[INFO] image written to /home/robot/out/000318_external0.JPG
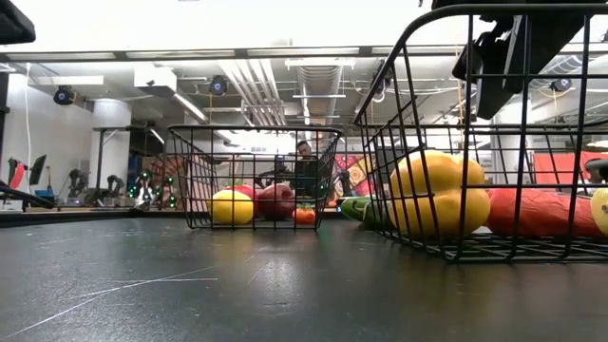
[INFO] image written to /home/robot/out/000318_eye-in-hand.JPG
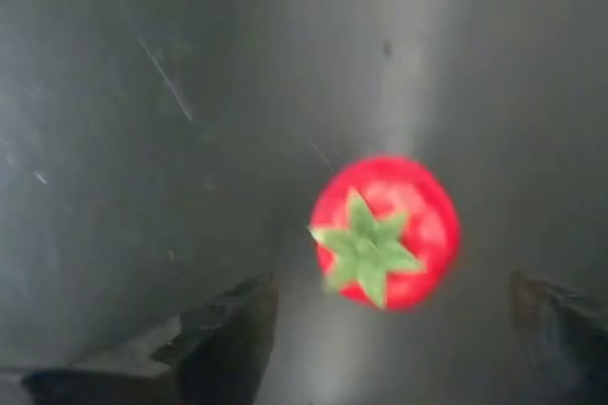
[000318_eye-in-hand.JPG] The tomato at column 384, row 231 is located 4.7cm from the end effector's fingertips.
